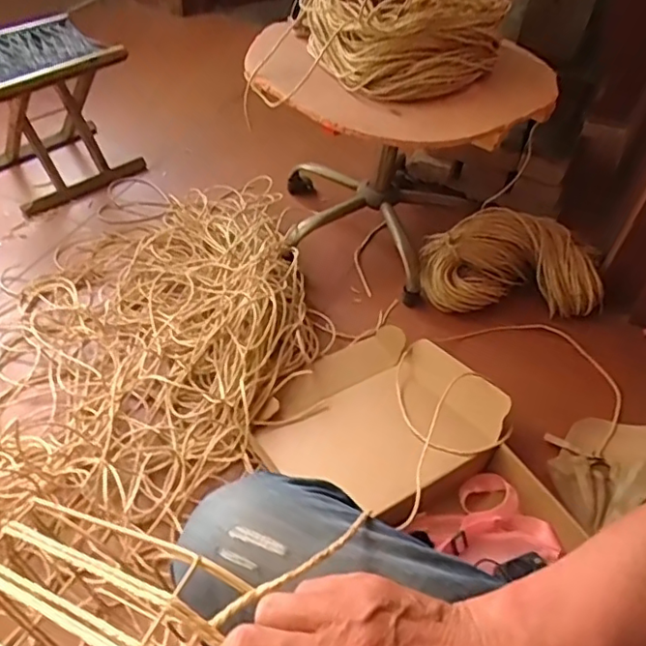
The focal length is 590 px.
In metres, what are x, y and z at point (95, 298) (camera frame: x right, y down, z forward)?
(-0.441, -0.048, 1.146)

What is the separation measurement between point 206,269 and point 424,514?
0.613 metres

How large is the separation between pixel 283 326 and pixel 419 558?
0.720 meters

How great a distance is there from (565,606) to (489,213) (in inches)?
38.44

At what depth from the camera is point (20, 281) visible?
118.8cm

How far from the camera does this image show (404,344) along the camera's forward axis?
109.8 cm

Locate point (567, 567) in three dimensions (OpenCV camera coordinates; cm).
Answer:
(13.8, 13.8, 33.5)

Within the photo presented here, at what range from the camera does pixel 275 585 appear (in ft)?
1.067

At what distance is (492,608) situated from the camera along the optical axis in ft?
1.033

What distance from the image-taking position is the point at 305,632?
0.287 metres

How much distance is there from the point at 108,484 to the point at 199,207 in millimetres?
708

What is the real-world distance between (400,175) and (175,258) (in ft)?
2.054

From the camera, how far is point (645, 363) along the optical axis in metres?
1.155

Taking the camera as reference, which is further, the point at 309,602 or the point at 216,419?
the point at 216,419

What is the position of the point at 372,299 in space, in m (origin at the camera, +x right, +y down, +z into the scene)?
(0.103, -0.049, 1.221)

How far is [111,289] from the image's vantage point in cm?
115.6

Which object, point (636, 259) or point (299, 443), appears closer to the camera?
point (299, 443)

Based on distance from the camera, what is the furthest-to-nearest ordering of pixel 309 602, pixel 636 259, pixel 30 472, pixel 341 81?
pixel 636 259
pixel 341 81
pixel 30 472
pixel 309 602

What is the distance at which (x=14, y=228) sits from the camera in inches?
50.34

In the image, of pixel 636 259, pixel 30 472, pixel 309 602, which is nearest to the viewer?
pixel 309 602

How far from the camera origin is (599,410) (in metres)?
1.124

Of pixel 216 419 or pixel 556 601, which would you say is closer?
pixel 556 601

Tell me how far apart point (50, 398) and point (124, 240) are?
404mm
